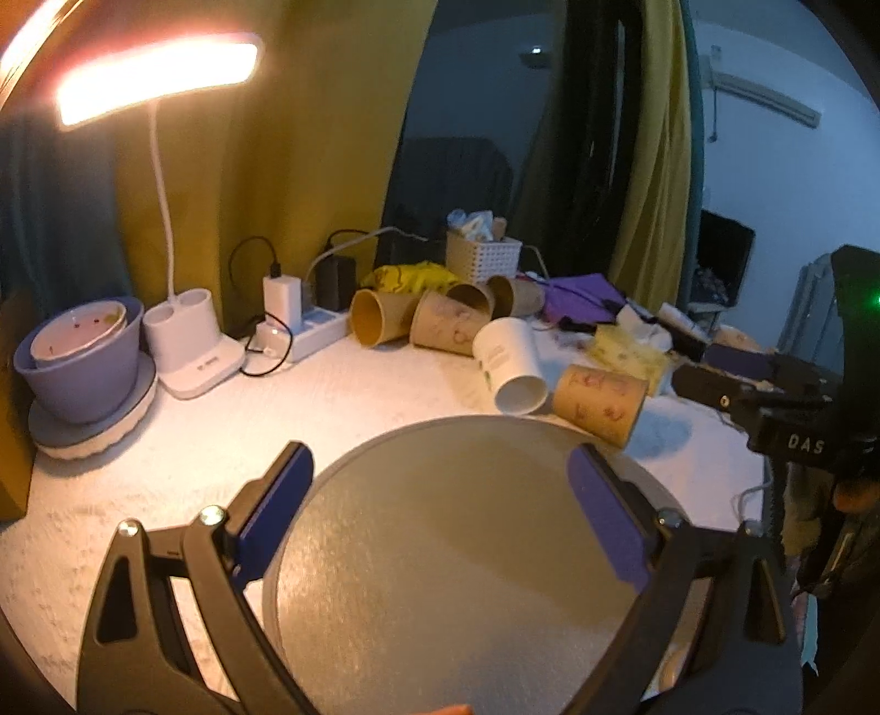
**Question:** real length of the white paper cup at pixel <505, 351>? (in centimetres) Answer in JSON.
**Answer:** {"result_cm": 10.1}

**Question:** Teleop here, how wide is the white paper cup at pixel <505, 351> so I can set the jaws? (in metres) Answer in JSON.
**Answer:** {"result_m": 0.054}

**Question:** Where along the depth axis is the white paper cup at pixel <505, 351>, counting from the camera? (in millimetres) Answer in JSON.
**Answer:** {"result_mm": 322}

